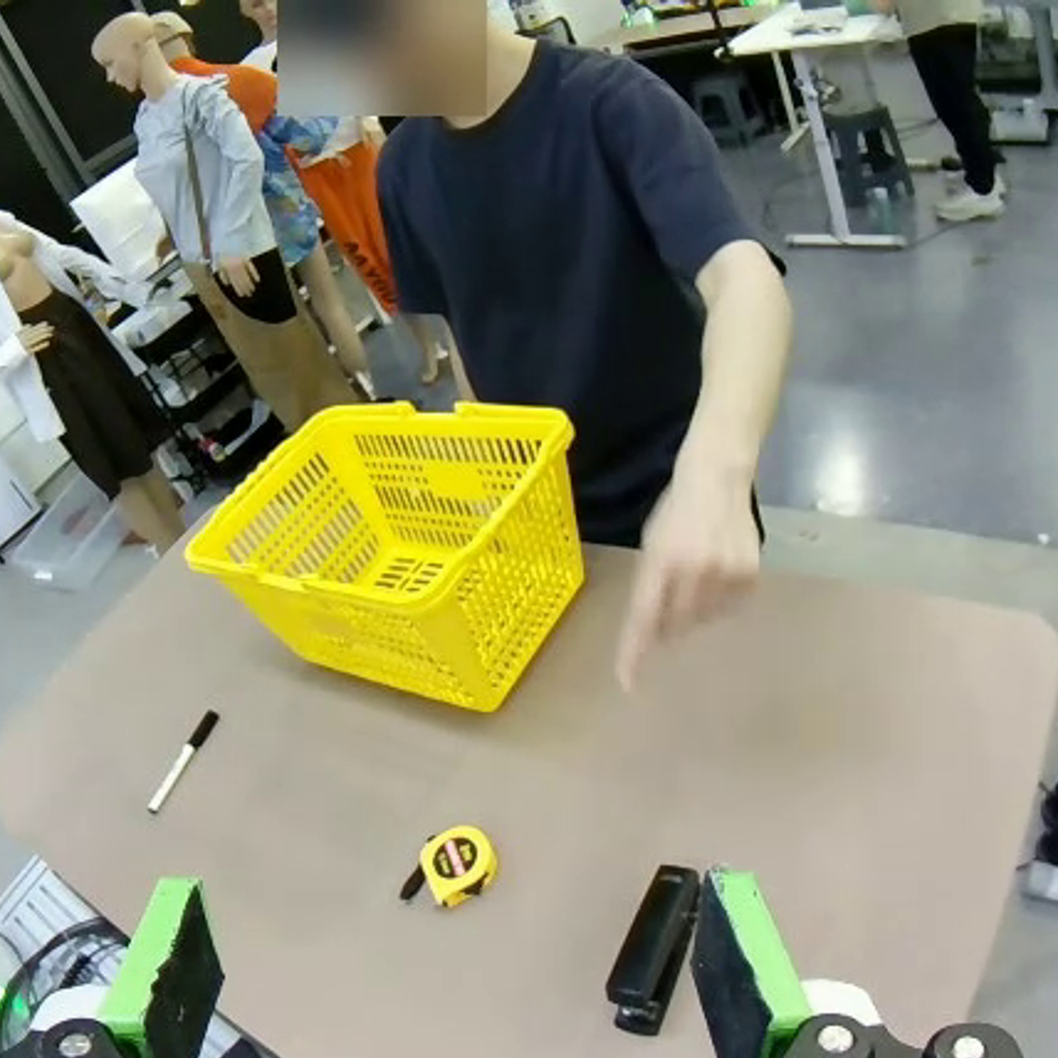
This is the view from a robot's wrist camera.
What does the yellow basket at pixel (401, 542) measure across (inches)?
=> 14.6 inches
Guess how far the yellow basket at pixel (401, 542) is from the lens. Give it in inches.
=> 41.7 inches
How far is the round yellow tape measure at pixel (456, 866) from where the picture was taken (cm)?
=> 70.3 centimetres
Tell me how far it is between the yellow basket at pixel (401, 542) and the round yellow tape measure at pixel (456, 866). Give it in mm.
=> 463 millimetres
